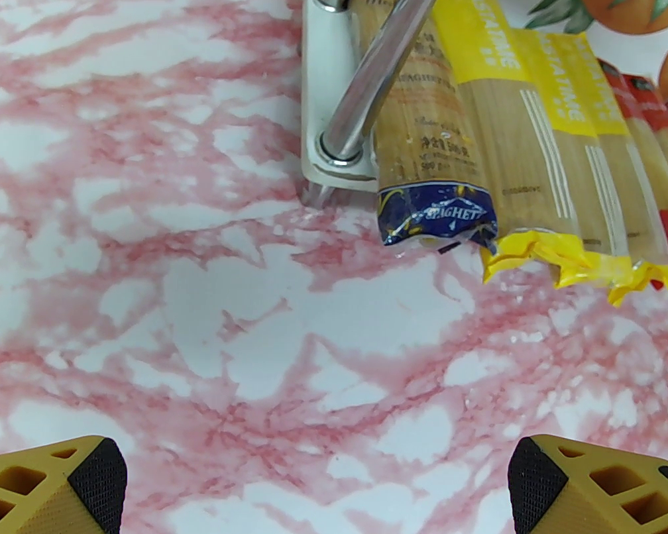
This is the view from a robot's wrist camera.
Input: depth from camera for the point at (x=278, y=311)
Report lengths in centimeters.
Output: ~29.3 cm
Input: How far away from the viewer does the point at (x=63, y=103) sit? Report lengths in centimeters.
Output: ~29.4 cm
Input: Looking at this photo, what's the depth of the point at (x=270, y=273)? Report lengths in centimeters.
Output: ~30.0 cm
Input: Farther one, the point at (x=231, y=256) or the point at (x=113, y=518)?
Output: The point at (x=231, y=256)
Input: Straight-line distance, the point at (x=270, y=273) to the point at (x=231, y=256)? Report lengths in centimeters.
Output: ~2.8 cm
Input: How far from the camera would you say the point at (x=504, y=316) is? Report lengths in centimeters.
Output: ~34.8 cm
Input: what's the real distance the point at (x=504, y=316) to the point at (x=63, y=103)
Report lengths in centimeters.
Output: ~40.1 cm
